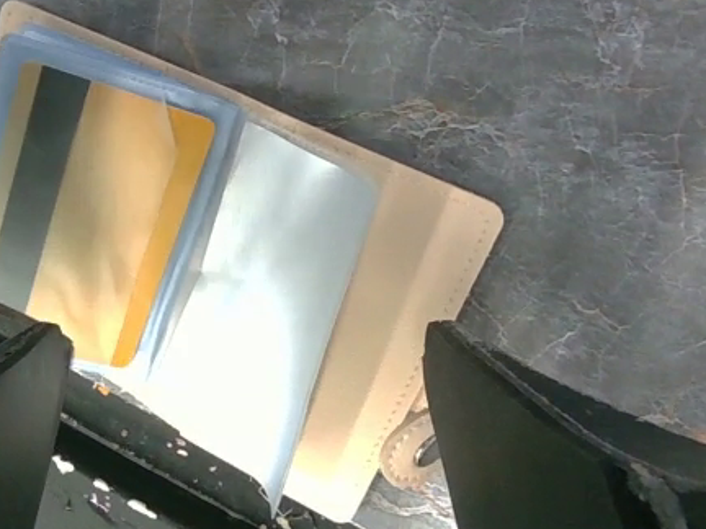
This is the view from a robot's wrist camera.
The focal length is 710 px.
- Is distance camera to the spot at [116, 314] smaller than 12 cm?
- Nope
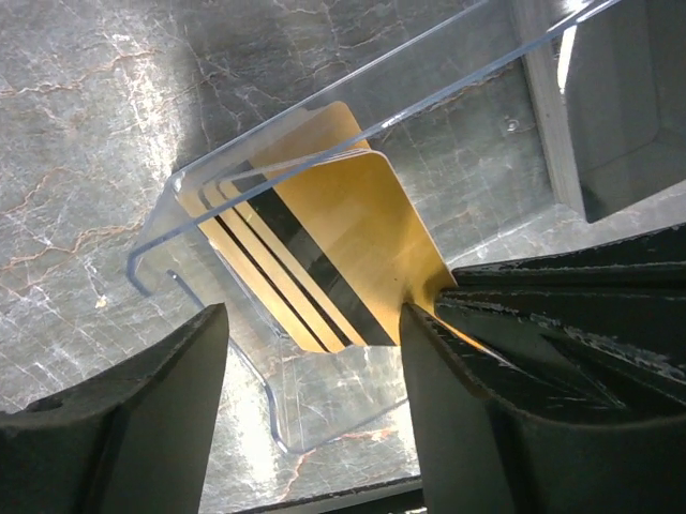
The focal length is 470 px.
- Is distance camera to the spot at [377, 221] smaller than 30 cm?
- Yep
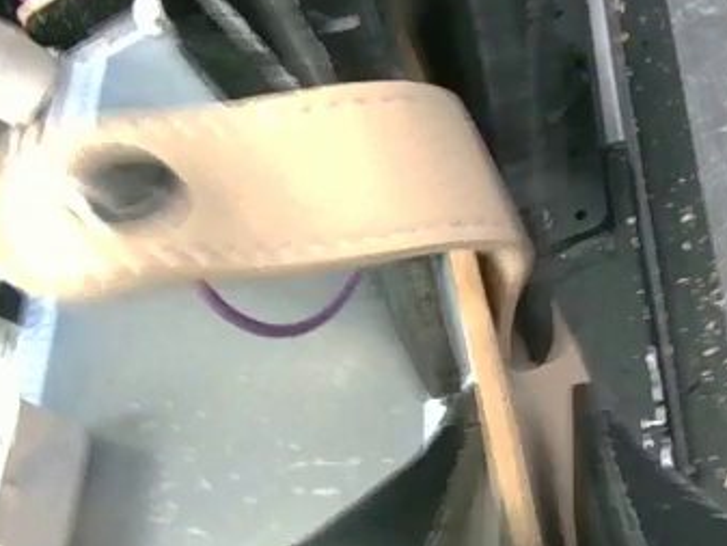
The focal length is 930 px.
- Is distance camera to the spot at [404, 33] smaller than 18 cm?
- Yep
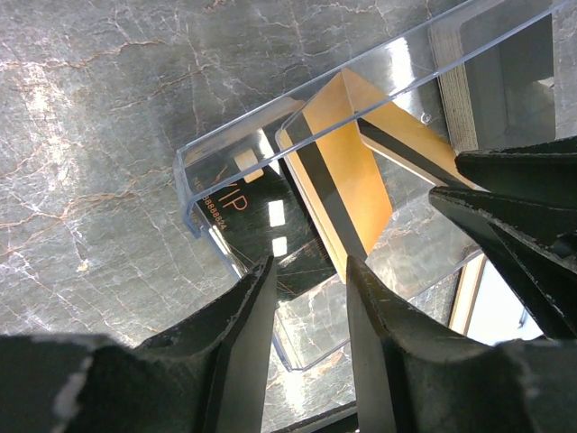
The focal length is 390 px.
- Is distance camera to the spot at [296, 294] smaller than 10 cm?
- Nope
